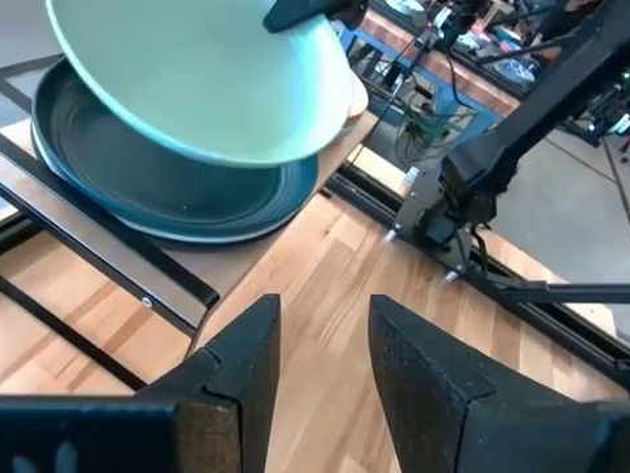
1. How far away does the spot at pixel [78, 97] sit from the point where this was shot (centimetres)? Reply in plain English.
The camera sees the spot at pixel [78, 97] at a depth of 28.4 centimetres.
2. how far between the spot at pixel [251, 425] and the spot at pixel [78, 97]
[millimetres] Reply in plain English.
In the real scene, the spot at pixel [251, 425] and the spot at pixel [78, 97] are separated by 296 millimetres, point to point.
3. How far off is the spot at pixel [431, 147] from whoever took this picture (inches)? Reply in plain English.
The spot at pixel [431, 147] appears at a camera distance of 110.1 inches.
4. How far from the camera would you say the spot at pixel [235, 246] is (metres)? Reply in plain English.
The camera sees the spot at pixel [235, 246] at a depth of 0.285 metres.
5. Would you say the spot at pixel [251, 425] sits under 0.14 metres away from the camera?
Yes
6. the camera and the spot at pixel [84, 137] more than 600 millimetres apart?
No
